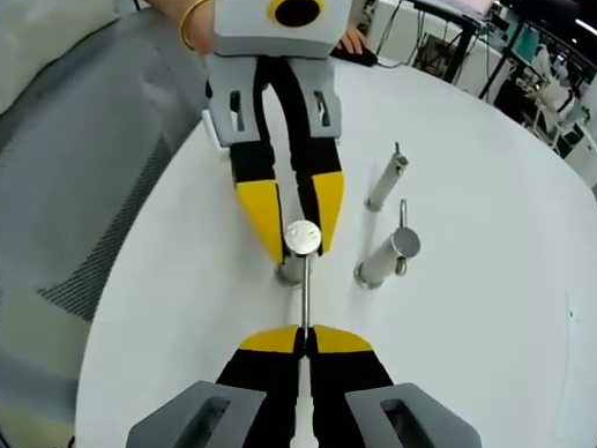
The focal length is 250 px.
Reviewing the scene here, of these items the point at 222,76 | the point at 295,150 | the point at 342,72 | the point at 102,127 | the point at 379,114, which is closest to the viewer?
the point at 222,76

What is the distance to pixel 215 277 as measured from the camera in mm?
174

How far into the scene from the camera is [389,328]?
16.6 centimetres

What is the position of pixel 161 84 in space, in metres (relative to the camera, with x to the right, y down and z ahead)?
(-0.156, -0.156, 0.211)

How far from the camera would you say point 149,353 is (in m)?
0.138

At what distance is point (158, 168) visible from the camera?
0.831ft

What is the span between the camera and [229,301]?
167mm

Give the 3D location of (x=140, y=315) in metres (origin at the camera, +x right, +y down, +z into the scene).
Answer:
(-0.122, 0.072, 0.151)

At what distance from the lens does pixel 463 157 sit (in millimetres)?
276

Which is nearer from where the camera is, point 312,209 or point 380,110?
point 312,209

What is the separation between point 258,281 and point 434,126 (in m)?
0.322

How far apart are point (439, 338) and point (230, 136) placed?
0.213m

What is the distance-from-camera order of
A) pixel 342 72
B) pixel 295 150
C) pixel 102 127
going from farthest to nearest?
pixel 342 72
pixel 102 127
pixel 295 150

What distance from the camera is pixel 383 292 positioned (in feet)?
0.592

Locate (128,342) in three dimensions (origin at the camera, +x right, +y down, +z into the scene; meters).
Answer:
(-0.131, 0.093, 0.139)

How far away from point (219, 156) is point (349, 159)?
0.157 metres

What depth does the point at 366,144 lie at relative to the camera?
0.259 metres

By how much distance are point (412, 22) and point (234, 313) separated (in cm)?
198.0

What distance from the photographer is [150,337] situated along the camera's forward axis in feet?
0.474

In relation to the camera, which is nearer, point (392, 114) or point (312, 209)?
point (312, 209)

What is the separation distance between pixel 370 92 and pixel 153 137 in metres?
0.305

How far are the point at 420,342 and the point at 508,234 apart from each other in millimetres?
193

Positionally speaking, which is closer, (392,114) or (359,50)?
(392,114)
